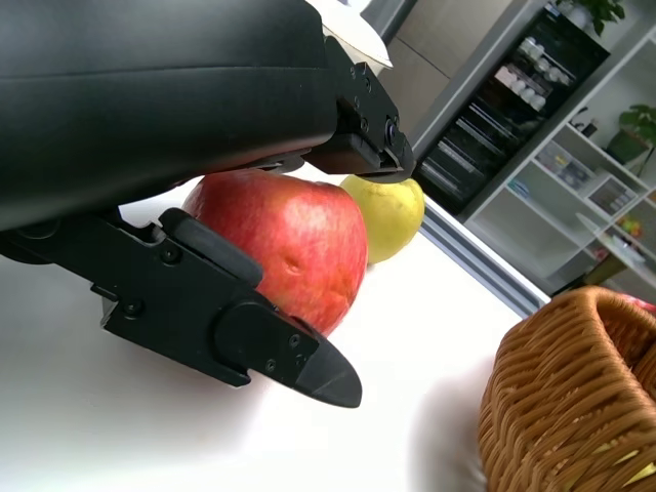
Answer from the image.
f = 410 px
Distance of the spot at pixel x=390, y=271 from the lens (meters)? 0.291
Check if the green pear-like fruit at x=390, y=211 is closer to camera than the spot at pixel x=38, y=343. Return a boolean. False
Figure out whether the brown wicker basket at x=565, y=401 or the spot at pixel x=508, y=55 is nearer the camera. brown wicker basket at x=565, y=401
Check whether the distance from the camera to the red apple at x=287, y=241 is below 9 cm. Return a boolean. False
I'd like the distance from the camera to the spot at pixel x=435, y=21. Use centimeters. 311.1
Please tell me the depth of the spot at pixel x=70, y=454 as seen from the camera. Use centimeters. 10.3
